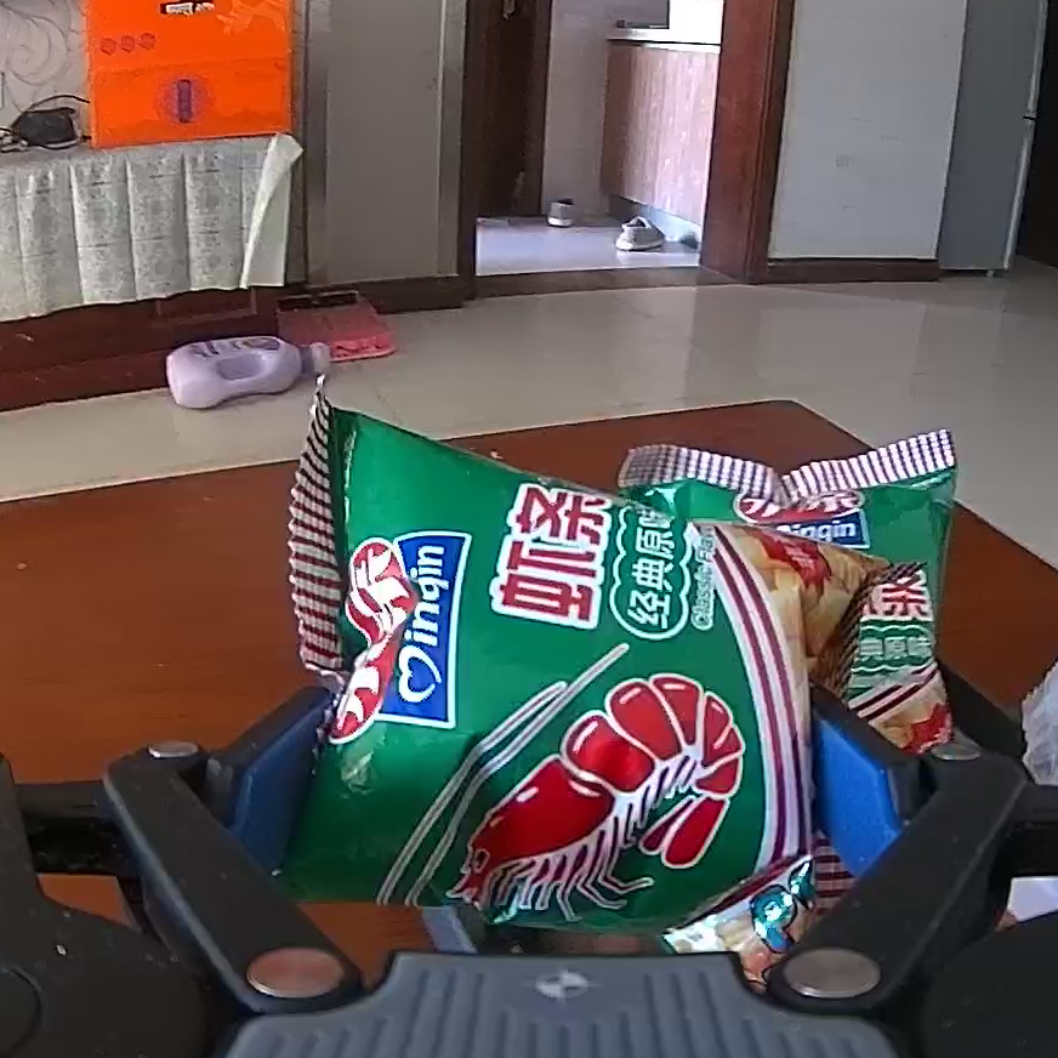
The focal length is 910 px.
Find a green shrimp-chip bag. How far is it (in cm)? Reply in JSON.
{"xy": [570, 718], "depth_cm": 11.5}
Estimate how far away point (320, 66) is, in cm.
188.6
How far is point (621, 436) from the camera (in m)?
0.492
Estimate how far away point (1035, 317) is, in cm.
277.1
